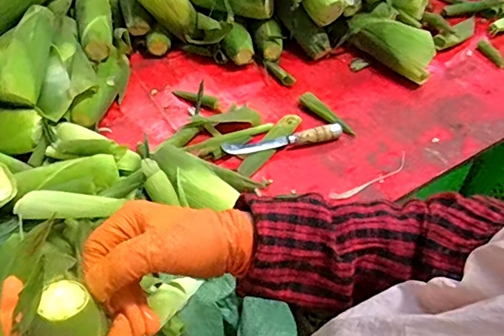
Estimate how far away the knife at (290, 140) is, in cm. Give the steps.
Edge pixels: (224, 153), (343, 130)
Physical size across the view ≈ 20.0 cm
Apparent size = sqrt((343 - 224)^2 + (153 - 130)^2) = 121 px
Focal length ≈ 480 px
Distance = focal length * physical size / apparent size = 480 * 20.0 / 121 = 79.3 cm
